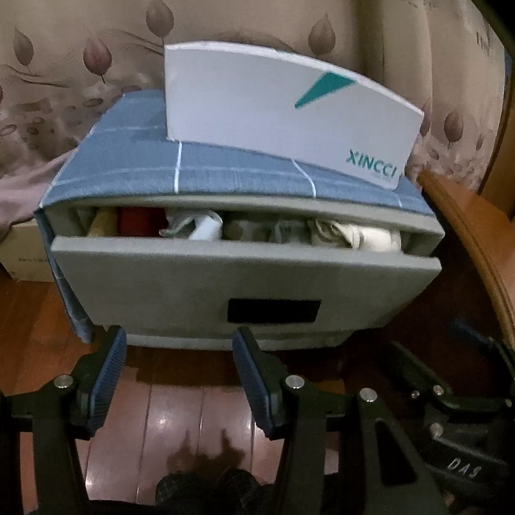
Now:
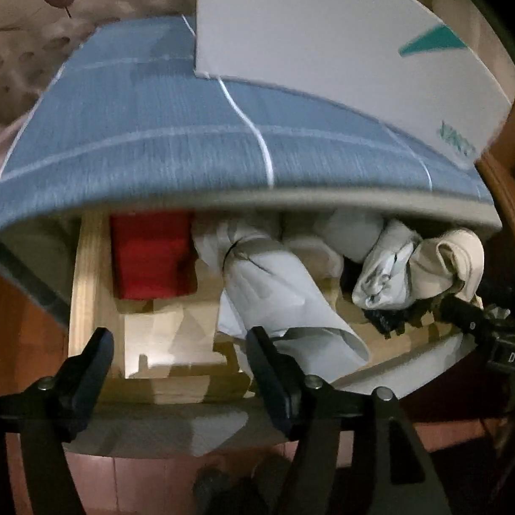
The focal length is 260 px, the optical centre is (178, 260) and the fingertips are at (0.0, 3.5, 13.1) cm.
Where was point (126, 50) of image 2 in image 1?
[135, 119]
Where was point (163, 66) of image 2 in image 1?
[151, 133]
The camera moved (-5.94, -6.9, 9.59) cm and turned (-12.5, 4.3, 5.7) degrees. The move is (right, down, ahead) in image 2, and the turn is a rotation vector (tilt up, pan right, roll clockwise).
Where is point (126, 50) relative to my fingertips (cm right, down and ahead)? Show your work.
Same point in image 1: (135, 119)
Lens distortion: large, but it mostly cancels out here
Without the rotation = (135, 119) rotated by (12.5, -4.3, -5.7) degrees = (86, 38)
Parallax in x = 86 - 126 = -40 px
Pixels from centre = 86 - 178 = -92 px
Depth = (focal length × move right - pixels from centre × move ahead) / parallax = (260 × (-5.94) - (-92) × 9.59) / (-40) = (-1544.4 - (-882.28)) / (-40) = -662.12 / (-40) = 16.6 cm
Right of the camera ≈ -4.6 cm
Down from the camera ≈ -18.1 cm
From the fingertips = (right, down, depth) - fingertips = (-4.6, -18.1, 16.6) - (0.0, 3.5, 13.1) = (-4.6, -21.6, 3.5) cm
Between the fingers? no
